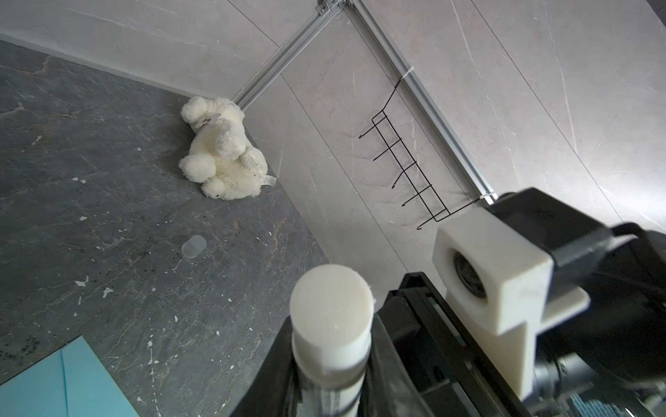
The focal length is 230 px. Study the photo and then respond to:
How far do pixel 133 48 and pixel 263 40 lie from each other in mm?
303

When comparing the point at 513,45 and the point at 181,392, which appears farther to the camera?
the point at 513,45

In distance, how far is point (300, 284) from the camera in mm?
66

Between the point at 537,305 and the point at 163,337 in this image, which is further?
the point at 163,337

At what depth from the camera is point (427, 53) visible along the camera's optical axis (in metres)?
0.629

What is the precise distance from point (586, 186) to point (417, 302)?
725mm

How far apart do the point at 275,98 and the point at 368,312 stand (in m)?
0.809

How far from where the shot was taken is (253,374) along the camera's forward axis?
34.5 cm

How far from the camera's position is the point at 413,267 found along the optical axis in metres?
0.719

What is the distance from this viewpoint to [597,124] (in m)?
0.549

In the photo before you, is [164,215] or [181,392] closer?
[181,392]

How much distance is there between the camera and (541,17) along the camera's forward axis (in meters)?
0.551

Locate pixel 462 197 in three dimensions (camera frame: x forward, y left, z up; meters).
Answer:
(0.652, -0.364, 0.001)

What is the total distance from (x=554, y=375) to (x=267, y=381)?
167mm

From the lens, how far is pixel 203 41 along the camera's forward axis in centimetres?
52.9

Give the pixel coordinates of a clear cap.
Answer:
(194, 246)

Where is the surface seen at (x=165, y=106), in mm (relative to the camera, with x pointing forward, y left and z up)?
(496, 358, 180)

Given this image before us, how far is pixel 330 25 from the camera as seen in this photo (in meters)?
0.690
